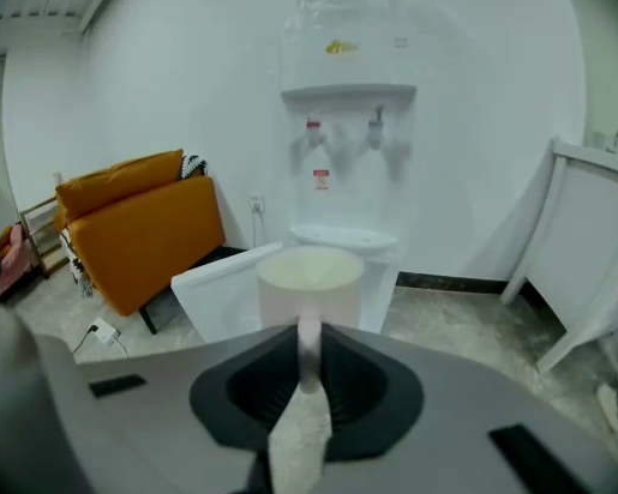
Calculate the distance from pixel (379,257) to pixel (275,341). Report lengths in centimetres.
about 34.1cm

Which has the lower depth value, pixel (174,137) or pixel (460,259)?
pixel (460,259)

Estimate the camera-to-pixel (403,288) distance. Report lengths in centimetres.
about 85.1cm

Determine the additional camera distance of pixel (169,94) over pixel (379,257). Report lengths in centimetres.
about 27.7cm

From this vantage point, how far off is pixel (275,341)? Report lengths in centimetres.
about 8.9cm

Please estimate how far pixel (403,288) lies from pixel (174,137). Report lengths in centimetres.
about 151.0cm

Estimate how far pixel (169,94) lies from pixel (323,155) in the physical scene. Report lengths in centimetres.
about 109.0cm

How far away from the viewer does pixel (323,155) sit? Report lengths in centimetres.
about 34.2cm

